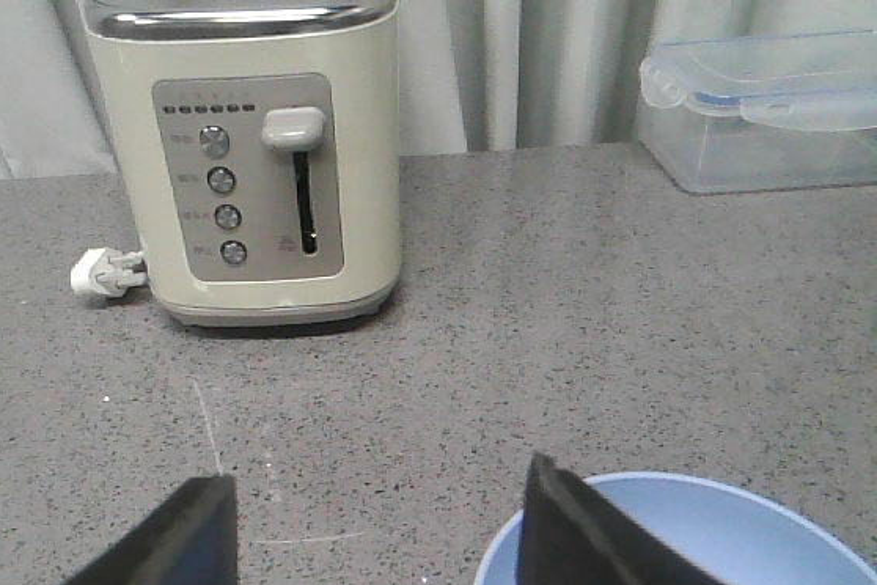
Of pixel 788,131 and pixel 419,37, pixel 788,131 is lower.
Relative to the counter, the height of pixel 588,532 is 0.194 m.
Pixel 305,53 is 0.165 m above the counter.
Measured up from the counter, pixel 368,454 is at 0.000 m.
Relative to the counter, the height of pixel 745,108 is 0.069 m.
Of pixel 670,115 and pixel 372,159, pixel 670,115 is lower.
